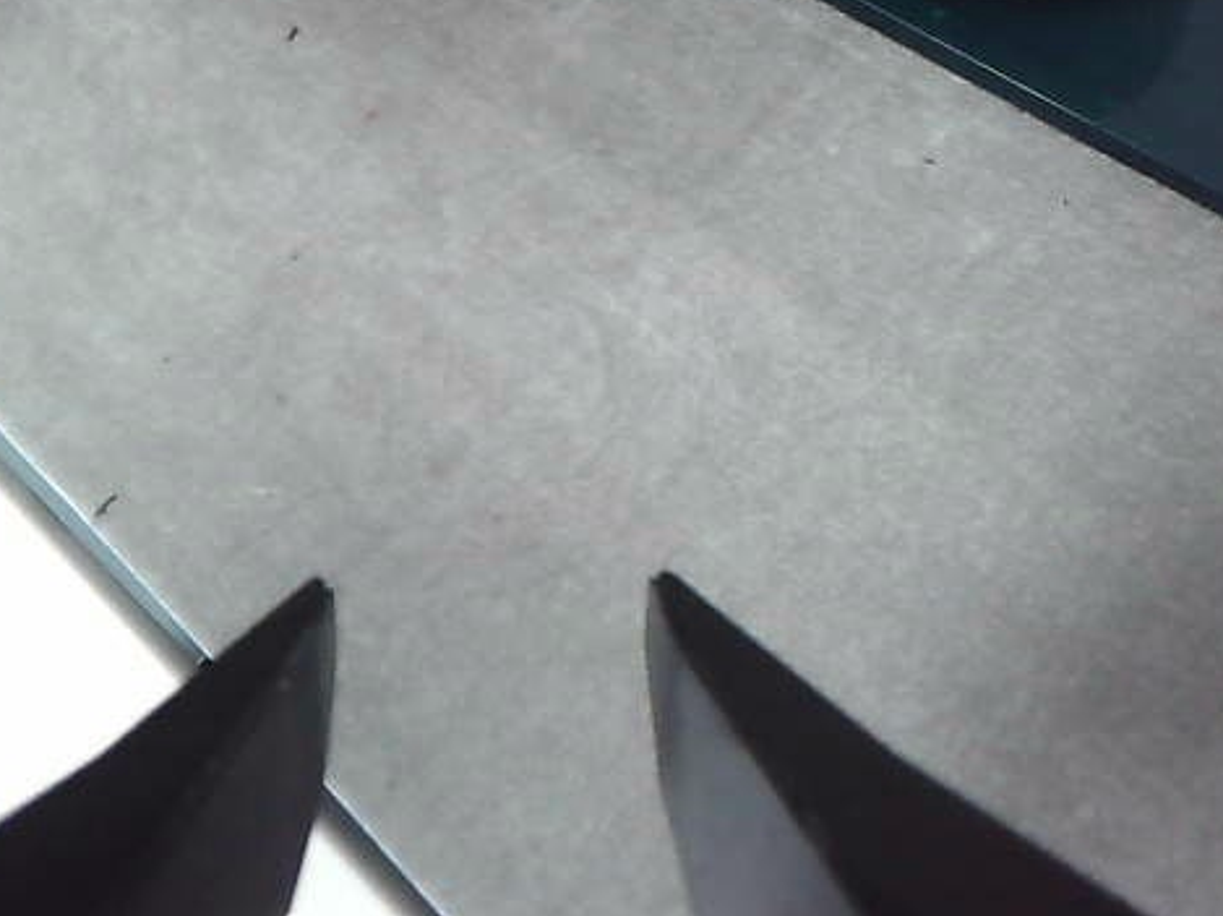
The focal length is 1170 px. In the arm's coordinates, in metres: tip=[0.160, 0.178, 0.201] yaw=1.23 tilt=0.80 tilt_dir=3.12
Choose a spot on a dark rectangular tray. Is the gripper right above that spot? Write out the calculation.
Dark rectangular tray: pixel (1156, 50)
Where the gripper would land: (714, 724)
Offset right in the picture ≈ 0.122 m
Offset up in the picture ≈ 0.162 m
Picture right, in the arm's axes = (cos(yaw), sin(yaw)) = (cos(1.23), sin(1.23)) = (0.334, 0.942)
Picture up, in the arm's axes = (-sin(yaw), cos(yaw)) = (-0.942, 0.334)
Move = offset right × picture right + offset up × picture up = 0.122 × (0.334, 0.942) + 0.162 × (-0.942, 0.334) = (-0.112, 0.169) m
Target = tip + move = (0.160, 0.178) + (-0.112, 0.169) = (0.048, 0.347) m
Distance to move = √((-0.112)² + 0.169²) = 0.203 m
Lined up (within 0.02 m)? 0.203 ≥ 0.02, so no
